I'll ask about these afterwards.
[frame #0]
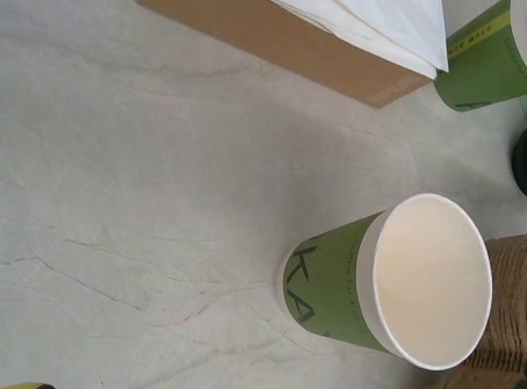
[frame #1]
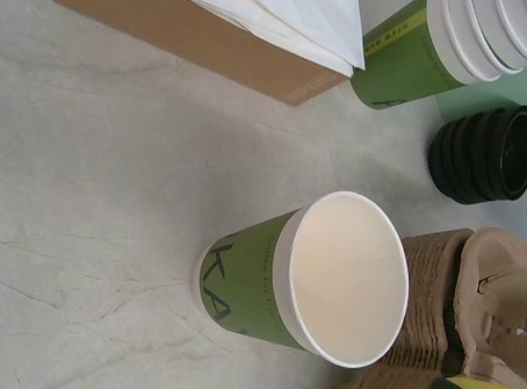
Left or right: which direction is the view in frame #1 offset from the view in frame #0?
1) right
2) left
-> 1)
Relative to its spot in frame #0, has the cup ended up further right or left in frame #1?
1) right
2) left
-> 2)
